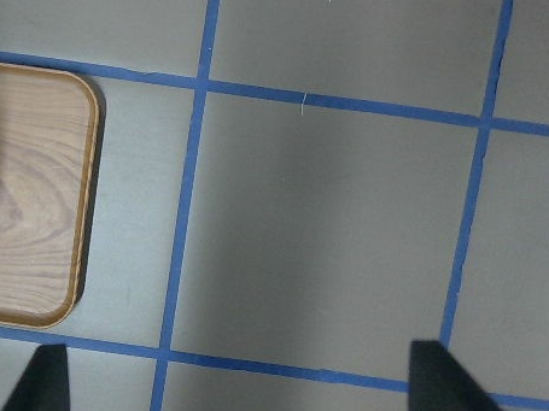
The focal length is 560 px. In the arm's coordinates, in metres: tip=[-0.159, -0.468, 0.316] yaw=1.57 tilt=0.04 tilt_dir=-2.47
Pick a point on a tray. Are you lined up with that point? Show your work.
Tray: pixel (12, 129)
Going straight down, the gripper lands at: (214, 192)
Error right in the image ≈ -0.172 m
Error up in the image ≈ 0.057 m
Image right, in the arm's axes = (cos(yaw), sin(yaw)) = (cos(1.57), sin(1.57)) = (0.001, 1.000)
Image up, in the arm's axes = (-sin(yaw), cos(yaw)) = (-1.000, 0.001)
Move = error right × image right + error up × image up = -0.172 × (0.001, 1.000) + 0.057 × (-1.000, 0.001) = (-0.057, -0.172) m
Goal = tip + move = (-0.159, -0.468) + (-0.057, -0.172) = (-0.216, -0.640) m
Length of the move = √((-0.057)² + (-0.172)²) = 0.181 m
Lined up (within 0.02 m)? 0.181 ≥ 0.02, so no
